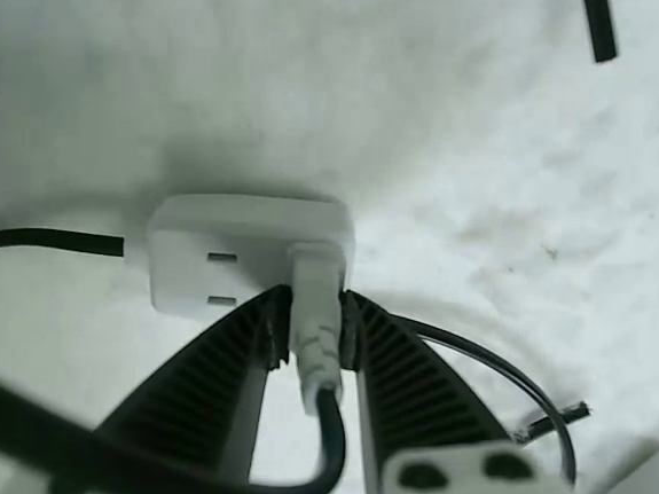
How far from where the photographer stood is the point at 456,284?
6.32 inches

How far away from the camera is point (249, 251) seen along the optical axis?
141mm

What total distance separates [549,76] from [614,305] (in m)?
0.077

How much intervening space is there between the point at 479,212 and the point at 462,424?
2.94 inches

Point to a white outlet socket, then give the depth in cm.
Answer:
(245, 264), 14.3 cm

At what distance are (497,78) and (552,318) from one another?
0.260 feet

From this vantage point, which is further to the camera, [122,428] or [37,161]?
[37,161]

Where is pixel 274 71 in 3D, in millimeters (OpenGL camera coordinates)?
(-14, 45, -131)

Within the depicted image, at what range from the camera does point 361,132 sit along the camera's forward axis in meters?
0.138

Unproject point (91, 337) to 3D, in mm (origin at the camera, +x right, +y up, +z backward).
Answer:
(-79, -30, -172)

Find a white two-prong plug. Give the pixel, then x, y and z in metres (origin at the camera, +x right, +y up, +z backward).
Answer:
(318, 328), at (-0.003, -0.018, -0.117)

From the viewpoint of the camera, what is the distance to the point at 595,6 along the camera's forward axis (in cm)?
12.2

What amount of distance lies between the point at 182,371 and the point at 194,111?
0.070m

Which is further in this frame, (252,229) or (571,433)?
(571,433)

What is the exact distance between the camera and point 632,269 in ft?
0.511

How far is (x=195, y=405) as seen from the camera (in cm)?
9.3

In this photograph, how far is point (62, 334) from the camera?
172 millimetres

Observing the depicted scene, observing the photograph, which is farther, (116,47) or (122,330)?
(122,330)

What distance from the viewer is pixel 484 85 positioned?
13.2 centimetres
